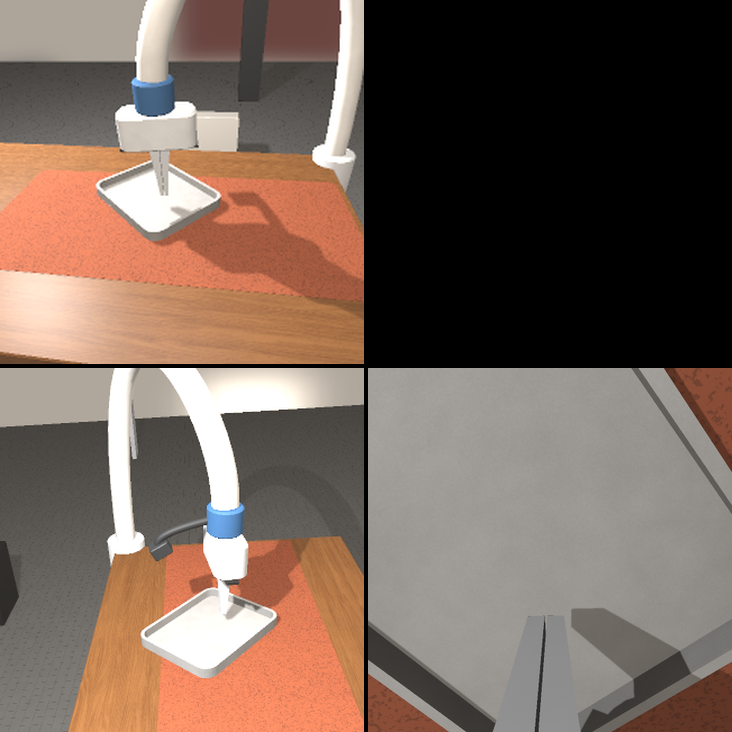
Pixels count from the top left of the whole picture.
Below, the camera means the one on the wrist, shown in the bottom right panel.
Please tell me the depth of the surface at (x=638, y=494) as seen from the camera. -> 16.2 centimeters
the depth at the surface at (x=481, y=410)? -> 14.9 centimeters
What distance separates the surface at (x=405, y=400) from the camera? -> 14.8 centimeters
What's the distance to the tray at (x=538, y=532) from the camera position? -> 16.9 centimeters
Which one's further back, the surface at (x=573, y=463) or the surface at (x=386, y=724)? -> the surface at (x=386, y=724)
